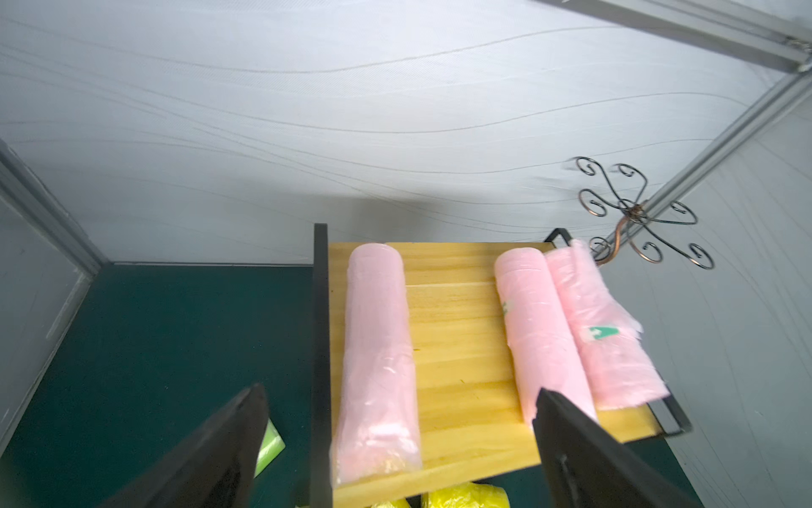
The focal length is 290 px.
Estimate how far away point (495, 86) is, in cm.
42.9
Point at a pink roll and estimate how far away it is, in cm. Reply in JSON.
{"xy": [548, 367], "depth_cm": 21.4}
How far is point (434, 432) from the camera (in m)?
0.209
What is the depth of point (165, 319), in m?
0.535
